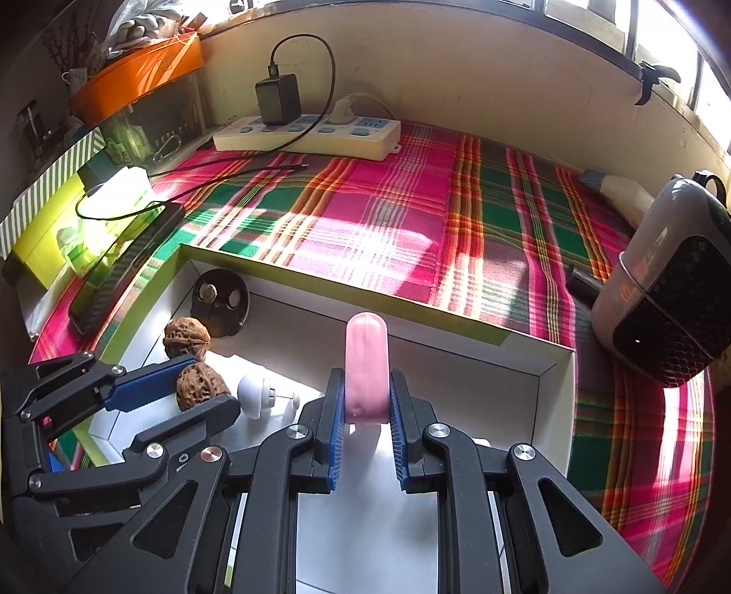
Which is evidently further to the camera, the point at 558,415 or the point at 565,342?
the point at 565,342

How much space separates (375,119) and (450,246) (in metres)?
0.210

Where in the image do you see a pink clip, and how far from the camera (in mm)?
[366,365], 111 mm

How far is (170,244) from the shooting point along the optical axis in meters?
0.211

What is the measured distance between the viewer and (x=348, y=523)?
102 millimetres

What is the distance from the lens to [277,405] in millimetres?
134

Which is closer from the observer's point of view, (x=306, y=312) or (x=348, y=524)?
(x=348, y=524)

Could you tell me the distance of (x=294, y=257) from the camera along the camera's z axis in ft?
0.627

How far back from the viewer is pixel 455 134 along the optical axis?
31.9 cm

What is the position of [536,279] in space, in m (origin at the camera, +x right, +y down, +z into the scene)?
(0.125, -0.019, 0.175)

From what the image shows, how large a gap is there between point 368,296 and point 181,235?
200 mm

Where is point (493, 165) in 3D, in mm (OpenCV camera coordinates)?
(152, -166, 275)

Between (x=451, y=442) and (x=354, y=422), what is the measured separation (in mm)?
47

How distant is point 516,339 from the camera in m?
0.117

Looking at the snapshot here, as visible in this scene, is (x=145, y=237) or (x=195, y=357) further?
(x=145, y=237)

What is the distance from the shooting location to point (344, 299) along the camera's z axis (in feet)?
0.461

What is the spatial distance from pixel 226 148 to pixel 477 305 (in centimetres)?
37.5

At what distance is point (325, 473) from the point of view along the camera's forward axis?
67 millimetres
